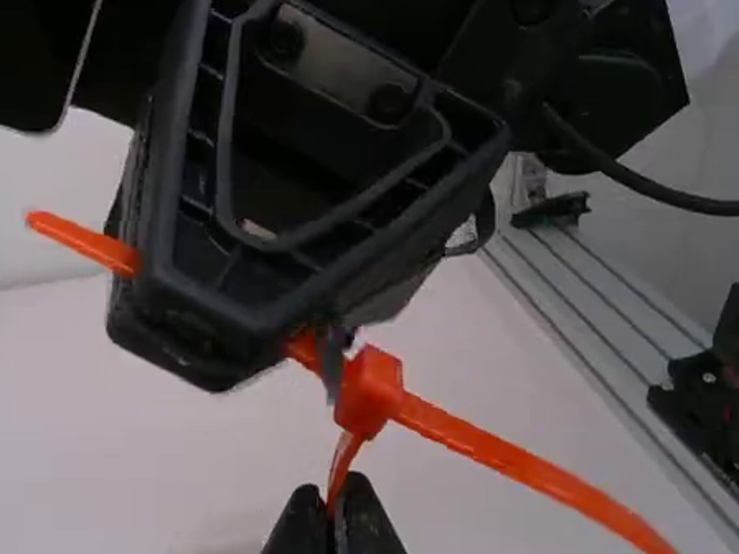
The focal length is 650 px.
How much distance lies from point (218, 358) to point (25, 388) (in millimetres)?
695

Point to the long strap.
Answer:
(563, 490)

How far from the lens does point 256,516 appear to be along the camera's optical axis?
51.1 cm

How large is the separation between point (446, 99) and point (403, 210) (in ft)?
0.099

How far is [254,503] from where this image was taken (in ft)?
1.716

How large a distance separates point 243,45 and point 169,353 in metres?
0.062

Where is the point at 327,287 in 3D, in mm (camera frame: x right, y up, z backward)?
(-5, -1, -80)

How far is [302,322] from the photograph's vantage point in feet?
0.260

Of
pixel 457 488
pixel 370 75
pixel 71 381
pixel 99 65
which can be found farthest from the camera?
pixel 71 381

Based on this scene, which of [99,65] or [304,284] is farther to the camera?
[99,65]

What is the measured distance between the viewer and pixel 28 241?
85.3 cm

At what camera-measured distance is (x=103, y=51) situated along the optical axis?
0.156 meters

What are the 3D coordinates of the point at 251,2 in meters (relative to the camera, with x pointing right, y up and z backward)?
(-0.022, 0.050, -0.116)

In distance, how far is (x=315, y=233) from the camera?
8.2 cm

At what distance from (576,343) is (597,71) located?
1.605 ft

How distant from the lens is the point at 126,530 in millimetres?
502

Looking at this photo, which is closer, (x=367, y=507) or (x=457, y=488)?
(x=367, y=507)

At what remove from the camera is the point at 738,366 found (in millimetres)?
438
